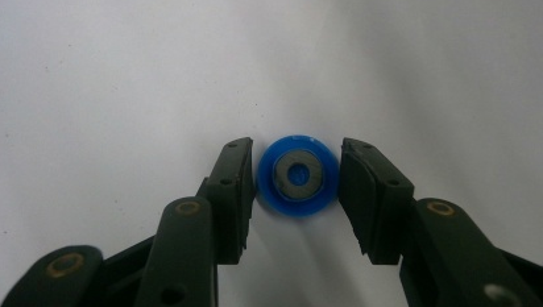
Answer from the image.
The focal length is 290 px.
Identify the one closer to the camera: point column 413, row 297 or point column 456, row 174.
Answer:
point column 413, row 297
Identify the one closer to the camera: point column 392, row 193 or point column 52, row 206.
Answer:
point column 392, row 193
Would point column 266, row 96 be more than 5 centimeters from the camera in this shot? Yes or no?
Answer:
Yes.
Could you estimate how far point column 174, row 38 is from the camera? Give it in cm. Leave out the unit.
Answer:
11.6
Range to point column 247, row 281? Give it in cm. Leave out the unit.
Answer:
10.7
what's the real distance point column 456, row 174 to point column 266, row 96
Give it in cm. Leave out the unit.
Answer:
8.0
